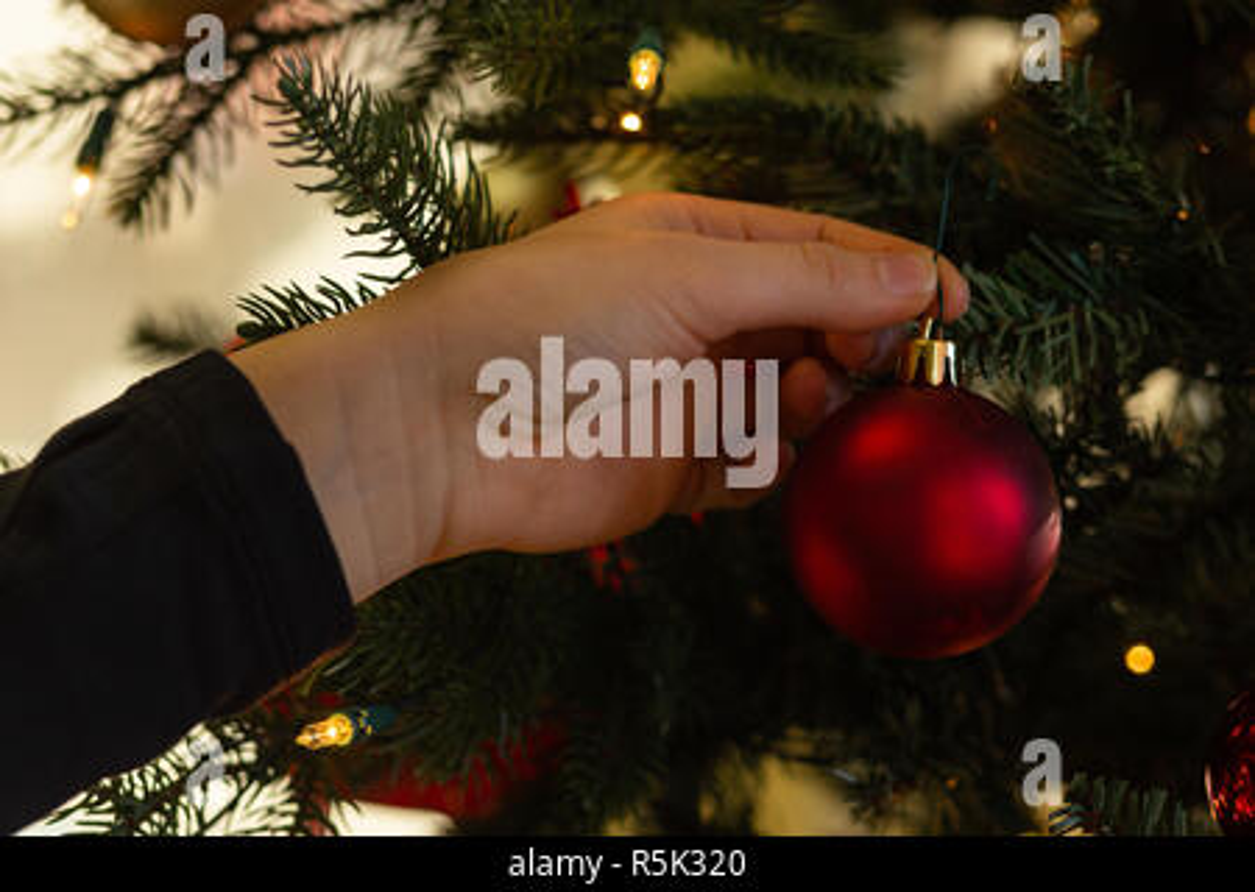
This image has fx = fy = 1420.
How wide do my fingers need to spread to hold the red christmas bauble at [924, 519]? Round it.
6cm

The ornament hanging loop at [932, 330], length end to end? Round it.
5cm

